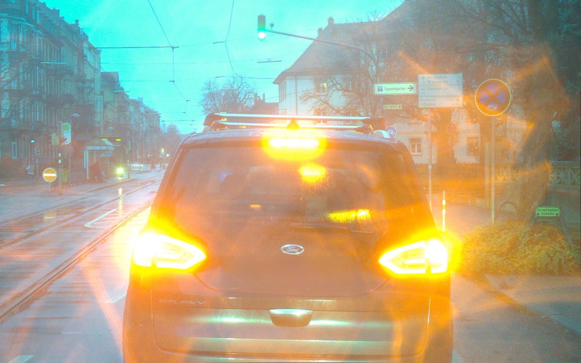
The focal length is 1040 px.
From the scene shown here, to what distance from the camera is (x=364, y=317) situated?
512 centimetres

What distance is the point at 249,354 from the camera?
5138mm

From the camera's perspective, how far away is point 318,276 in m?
5.19

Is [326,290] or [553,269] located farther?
[553,269]

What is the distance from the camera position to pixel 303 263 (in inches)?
204

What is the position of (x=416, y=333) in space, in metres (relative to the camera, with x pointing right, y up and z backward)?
(0.65, -0.78, -5.22)

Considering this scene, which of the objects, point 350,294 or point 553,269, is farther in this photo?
point 553,269

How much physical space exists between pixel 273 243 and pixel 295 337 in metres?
0.47

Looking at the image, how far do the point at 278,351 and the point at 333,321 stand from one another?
12.2 inches

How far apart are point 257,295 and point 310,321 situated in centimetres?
30

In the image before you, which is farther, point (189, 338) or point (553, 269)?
point (553, 269)

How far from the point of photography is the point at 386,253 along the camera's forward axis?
516cm

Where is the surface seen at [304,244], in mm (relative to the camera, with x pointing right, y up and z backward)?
(79, -332, -5208)

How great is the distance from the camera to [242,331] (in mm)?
5126

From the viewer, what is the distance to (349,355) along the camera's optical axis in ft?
16.8

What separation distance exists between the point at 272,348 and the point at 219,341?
0.87 ft

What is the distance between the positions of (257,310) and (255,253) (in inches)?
11.2

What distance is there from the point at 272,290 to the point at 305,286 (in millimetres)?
170

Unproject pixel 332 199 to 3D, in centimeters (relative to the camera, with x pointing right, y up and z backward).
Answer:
(22, -11, -520)

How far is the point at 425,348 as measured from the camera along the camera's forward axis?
16.9ft

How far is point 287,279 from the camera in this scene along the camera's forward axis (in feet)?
17.0
